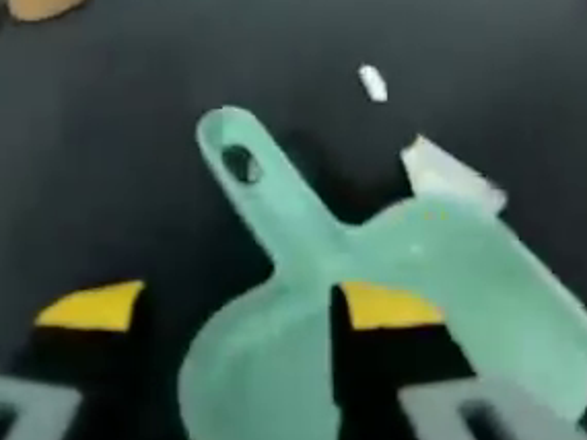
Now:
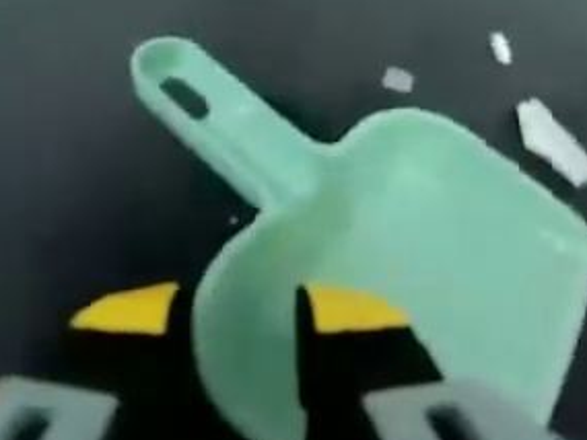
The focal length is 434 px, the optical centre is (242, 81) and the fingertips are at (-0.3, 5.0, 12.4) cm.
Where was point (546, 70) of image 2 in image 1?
[433, 79]
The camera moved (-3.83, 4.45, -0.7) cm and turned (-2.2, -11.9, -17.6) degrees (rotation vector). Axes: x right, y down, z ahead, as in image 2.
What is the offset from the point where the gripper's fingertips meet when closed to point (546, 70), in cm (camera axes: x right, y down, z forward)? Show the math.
Same point in image 1: (433, 79)
Lens distortion: too large to triangulate
Depth by eye: about 23.8 cm
Right of the camera: about 20.4 cm
Down from the camera: about -0.7 cm
Offset = (right, down, depth) - fingertips = (20.4, -0.7, 23.8) - (-0.3, 5.0, 12.4) = (20.7, -5.7, 11.4) cm
Between the fingers? no
